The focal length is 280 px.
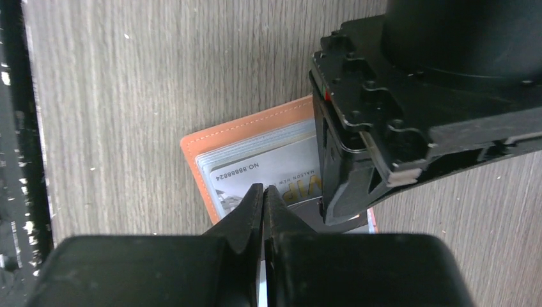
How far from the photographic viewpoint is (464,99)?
81 mm

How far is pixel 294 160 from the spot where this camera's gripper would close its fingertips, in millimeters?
26

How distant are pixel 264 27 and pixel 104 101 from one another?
98 millimetres

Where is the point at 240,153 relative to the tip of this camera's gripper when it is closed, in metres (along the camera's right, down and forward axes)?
(-0.012, -0.020, 0.003)

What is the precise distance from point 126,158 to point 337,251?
156 mm

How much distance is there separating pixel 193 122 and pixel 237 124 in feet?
0.087

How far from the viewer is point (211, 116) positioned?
0.531 ft

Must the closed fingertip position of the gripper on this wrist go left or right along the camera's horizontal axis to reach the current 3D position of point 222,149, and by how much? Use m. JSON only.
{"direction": "left", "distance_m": 0.022}

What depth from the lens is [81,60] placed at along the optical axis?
145mm

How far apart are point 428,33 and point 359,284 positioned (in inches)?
3.12

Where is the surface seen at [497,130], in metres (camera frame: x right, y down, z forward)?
(0.066, -0.008, 0.078)

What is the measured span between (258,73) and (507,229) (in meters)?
0.229

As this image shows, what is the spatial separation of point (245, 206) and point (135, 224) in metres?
0.097

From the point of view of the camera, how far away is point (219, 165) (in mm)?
150

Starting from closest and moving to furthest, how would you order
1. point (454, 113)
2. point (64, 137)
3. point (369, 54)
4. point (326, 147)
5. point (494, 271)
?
point (454, 113), point (369, 54), point (326, 147), point (64, 137), point (494, 271)

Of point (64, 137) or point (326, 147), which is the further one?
point (64, 137)

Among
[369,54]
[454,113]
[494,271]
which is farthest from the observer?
[494,271]

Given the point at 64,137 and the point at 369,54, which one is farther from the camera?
the point at 64,137

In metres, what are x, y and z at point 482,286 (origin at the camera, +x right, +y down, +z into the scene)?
(0.177, 0.107, 0.225)

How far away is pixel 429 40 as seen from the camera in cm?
8.0

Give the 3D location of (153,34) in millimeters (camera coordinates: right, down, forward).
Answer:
(-61, -66, 148)

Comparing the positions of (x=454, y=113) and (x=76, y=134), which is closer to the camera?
(x=454, y=113)

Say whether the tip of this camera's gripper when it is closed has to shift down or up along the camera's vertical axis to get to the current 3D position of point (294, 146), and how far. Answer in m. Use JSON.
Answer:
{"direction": "up", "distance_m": 0.024}

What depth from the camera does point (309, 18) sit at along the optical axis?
159 millimetres

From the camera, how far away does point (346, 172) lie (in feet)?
0.350

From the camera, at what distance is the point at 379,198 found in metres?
0.146

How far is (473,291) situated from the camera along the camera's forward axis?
225mm
